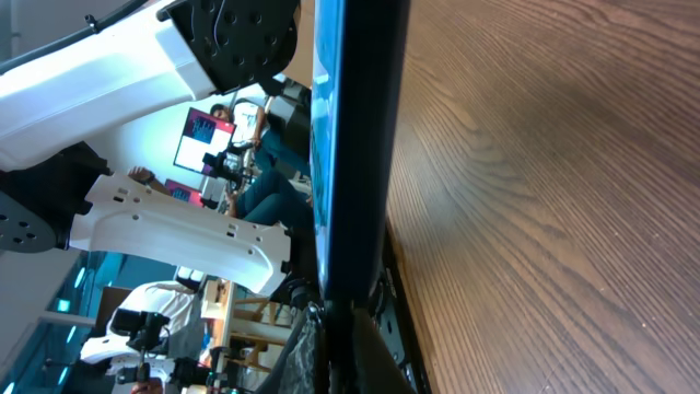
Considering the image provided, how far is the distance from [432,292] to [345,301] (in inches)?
14.23

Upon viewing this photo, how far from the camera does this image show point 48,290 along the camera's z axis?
381.9 centimetres

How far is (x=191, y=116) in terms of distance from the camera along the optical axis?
11.901 ft

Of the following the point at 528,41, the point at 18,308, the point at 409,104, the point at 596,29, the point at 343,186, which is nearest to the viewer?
the point at 343,186

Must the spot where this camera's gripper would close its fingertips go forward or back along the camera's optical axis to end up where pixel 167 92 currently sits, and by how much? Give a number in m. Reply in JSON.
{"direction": "forward", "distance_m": 0.134}

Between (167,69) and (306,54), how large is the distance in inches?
27.14

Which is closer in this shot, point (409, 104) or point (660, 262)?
point (660, 262)

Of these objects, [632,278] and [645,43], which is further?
[645,43]

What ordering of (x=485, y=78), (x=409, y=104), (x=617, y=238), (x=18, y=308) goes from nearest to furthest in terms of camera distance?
(x=617, y=238), (x=485, y=78), (x=409, y=104), (x=18, y=308)

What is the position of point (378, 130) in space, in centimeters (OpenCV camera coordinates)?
(0.5, -1.1, 5.8)

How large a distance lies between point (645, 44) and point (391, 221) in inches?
13.92

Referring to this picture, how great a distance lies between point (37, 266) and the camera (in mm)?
3783

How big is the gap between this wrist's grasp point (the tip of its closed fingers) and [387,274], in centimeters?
38.3

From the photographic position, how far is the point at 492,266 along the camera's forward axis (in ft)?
1.140

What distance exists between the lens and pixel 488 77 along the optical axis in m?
0.455

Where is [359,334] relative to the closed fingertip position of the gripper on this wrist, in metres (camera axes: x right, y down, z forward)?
(0.003, -0.006, -0.020)

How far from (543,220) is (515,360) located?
0.123 meters

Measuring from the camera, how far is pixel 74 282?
393.6 cm

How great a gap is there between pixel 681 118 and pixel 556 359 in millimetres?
196

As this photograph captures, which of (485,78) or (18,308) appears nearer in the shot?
(485,78)

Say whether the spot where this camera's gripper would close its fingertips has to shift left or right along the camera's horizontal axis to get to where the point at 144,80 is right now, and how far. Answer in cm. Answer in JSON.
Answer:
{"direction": "left", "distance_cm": 12.7}

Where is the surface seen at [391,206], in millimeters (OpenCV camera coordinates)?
(70, 17, 562)

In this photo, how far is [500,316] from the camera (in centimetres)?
32.1

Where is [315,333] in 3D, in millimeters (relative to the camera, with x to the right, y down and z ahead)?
(-7, 29, 76)

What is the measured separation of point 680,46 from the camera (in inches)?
10.47

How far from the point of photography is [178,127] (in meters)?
3.838

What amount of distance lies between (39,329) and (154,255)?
4818 millimetres
